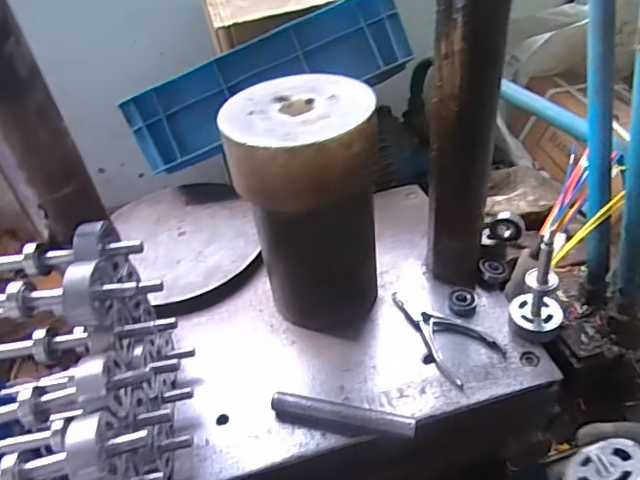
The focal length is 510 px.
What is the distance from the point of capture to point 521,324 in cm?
55.1

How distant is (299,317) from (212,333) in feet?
0.355

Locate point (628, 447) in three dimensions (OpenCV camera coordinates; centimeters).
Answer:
(19.7, 13.3, 32.3)

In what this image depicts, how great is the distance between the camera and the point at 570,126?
671 millimetres

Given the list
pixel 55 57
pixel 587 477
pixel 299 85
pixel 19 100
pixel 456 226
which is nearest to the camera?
pixel 587 477

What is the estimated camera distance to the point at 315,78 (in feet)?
1.681

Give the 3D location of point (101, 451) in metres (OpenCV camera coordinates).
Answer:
(-0.150, 0.146, 0.348)

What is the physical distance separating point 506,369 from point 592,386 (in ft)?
0.827

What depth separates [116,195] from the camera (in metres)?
1.062

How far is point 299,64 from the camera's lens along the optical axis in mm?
747

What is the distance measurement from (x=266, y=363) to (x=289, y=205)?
0.206m

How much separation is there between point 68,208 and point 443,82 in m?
0.360

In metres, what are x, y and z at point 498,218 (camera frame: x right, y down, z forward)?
(0.218, -0.027, 0.616)

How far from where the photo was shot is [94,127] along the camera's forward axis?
1048 millimetres

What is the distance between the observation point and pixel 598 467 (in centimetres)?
32.4

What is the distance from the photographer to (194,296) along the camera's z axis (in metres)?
0.630

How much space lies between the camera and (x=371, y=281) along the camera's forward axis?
0.614 meters

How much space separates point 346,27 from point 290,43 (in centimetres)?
8.4

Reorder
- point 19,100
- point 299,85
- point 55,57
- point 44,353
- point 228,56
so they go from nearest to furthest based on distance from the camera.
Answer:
1. point 19,100
2. point 44,353
3. point 299,85
4. point 228,56
5. point 55,57

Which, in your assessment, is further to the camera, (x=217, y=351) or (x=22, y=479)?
(x=217, y=351)

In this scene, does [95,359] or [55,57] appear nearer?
[95,359]

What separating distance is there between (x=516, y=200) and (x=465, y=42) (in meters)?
0.410

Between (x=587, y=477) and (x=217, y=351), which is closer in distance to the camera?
(x=587, y=477)
